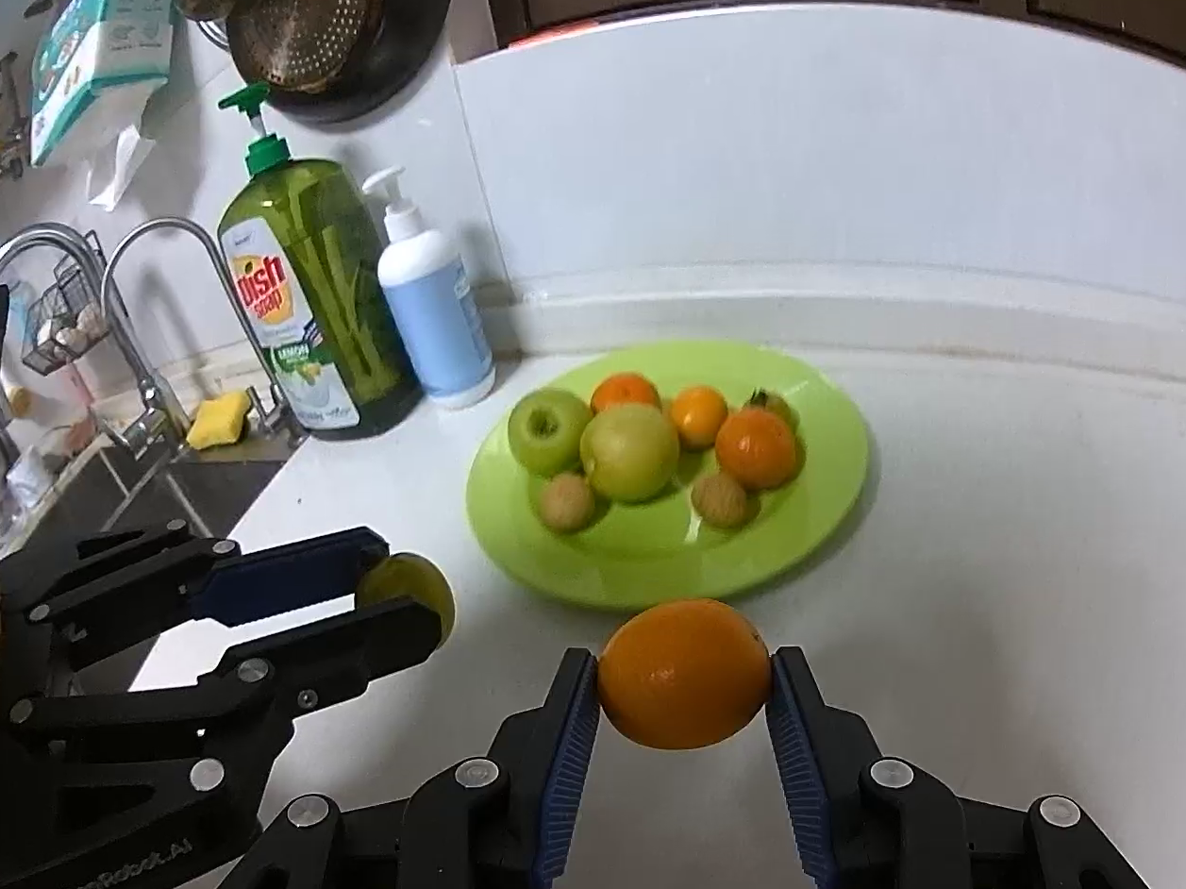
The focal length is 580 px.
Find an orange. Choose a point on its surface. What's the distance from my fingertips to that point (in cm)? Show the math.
Where the fingertips would meet: at (686, 664), depth: about 12.9 cm
Orange: at (686, 668), depth: about 10.5 cm
Ahead = object depth - fingertip depth = 10.5 - 12.9 = -2.4 cm
Right of the fingertips: about 0.0 cm
Down from the fingertips: about -0.6 cm
Total distance = sqrt(ahead^2 + right^2 + down^2) = sqrt((-2.4)^2 + 0.0^2 + (-0.6)^2) = 2.5 cm
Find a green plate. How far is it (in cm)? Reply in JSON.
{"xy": [650, 554], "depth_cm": 27.3}
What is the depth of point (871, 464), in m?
0.308
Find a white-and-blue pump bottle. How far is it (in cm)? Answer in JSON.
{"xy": [425, 281], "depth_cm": 33.9}
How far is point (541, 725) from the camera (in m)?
0.090
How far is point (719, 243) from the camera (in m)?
0.380
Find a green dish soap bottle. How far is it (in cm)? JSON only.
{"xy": [298, 234], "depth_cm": 29.3}
